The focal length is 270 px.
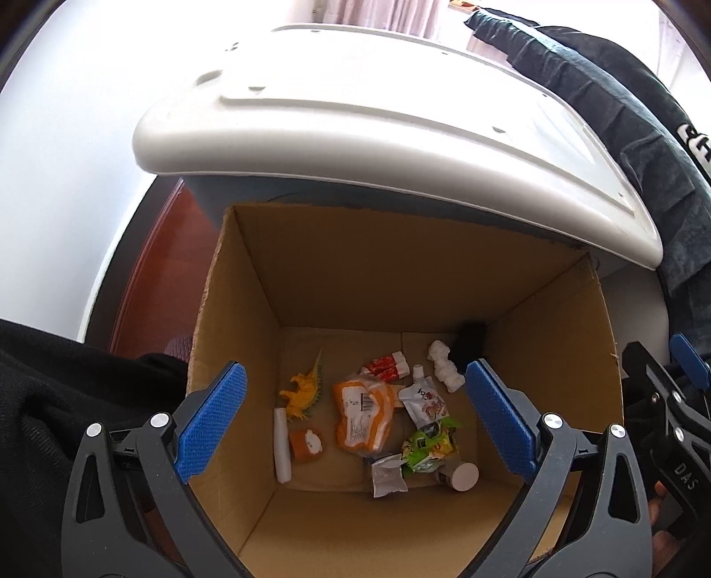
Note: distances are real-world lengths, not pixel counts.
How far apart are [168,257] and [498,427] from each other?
62.2 cm

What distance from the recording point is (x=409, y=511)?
27.3 centimetres

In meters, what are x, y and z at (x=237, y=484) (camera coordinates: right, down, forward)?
(-0.106, 0.172, 0.178)

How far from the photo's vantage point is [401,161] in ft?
0.494

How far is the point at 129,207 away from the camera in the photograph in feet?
1.327

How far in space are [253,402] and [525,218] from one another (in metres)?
0.305

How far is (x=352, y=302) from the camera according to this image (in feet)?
1.138

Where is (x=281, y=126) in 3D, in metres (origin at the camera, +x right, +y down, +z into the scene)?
(-0.048, -0.101, 0.144)

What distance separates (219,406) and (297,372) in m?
0.345

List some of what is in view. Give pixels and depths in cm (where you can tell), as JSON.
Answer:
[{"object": "dark cloth", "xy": [622, 111]}, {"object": "open cardboard box", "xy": [338, 276], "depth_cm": 28.1}, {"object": "yellow toy dinosaur", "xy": [305, 391], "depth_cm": 38.0}, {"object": "white lid", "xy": [378, 134], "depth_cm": 15.3}, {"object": "small cup", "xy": [462, 476], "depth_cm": 30.8}, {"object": "white spouted pouch", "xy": [422, 400], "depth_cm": 39.2}]

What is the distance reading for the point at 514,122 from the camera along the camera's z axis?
22.8 cm

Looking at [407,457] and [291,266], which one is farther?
[407,457]

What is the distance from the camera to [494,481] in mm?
324

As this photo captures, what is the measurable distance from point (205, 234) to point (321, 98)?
459mm

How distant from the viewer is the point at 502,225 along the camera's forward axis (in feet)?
0.665

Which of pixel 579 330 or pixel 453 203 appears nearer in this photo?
pixel 453 203

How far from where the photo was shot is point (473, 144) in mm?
180

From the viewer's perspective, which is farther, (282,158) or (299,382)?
(299,382)
